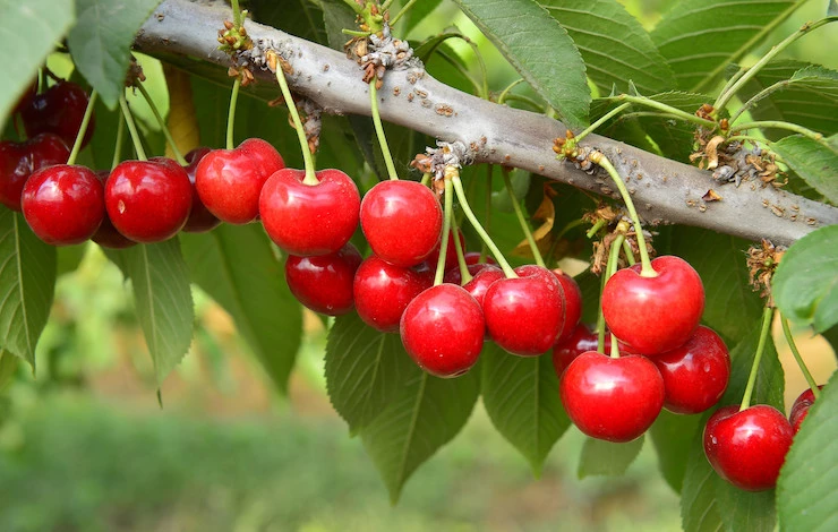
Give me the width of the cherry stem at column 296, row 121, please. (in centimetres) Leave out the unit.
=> 0.2
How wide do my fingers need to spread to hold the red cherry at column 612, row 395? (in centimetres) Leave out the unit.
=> 2.4
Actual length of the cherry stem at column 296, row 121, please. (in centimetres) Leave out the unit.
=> 3.2
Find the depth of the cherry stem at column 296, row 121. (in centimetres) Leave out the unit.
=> 30.4
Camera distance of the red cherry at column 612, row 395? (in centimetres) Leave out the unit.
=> 29.4
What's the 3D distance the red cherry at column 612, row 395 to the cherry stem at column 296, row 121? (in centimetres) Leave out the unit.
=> 9.7
